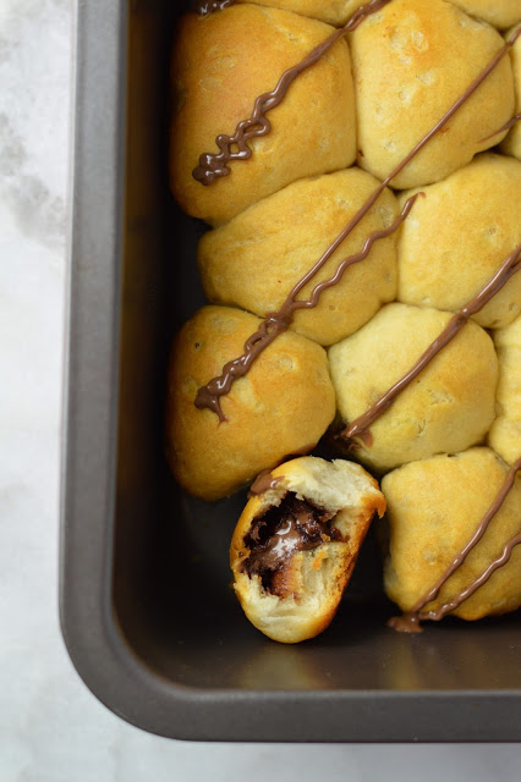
### What's the minimum gripper opening that fits around the pull-apart bread bun at [296, 247]? Roughly is fine. Spell it out.
Five centimetres

### Hey, how wide's the bread roll at [231, 95]? Roughly is fine. Spell it out.
Five centimetres

### i need the depth for the chocolate filling at [285, 538]
Roughly is fine. Spell it out.
Thirty-seven centimetres

